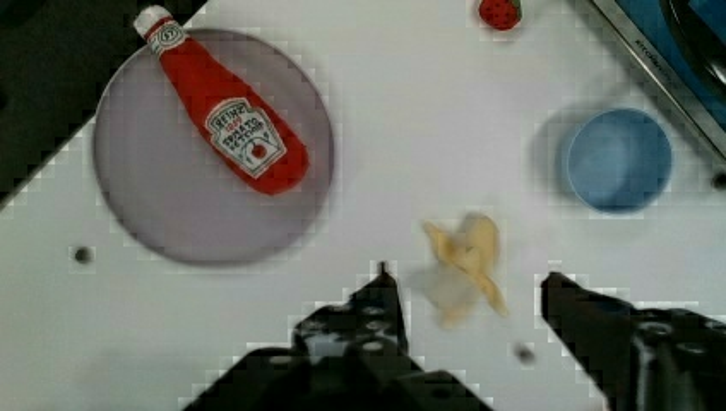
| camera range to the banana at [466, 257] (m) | 0.569 |
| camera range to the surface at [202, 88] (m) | 0.521 |
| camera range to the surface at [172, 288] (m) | 0.573 |
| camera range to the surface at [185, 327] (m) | 0.572 |
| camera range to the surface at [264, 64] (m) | 0.570 |
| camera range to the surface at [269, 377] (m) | 0.097 |
